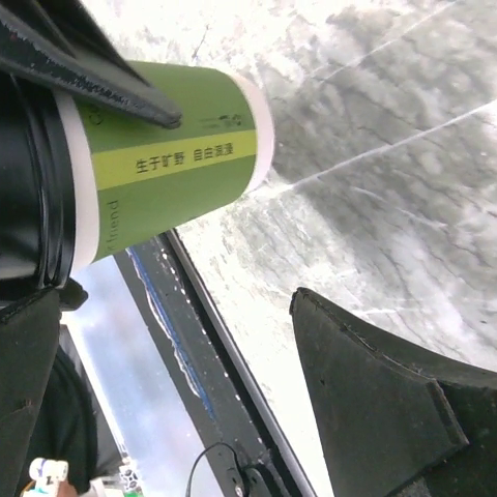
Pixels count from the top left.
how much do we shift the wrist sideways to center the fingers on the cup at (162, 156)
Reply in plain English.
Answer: Taken left-right from the claw, the cup at (162, 156) is located 0.5 centimeters left.
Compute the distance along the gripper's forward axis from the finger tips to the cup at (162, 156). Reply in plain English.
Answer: Looking down the gripper's axis, the fingertips are behind the cup at (162, 156) by 3.2 centimeters.
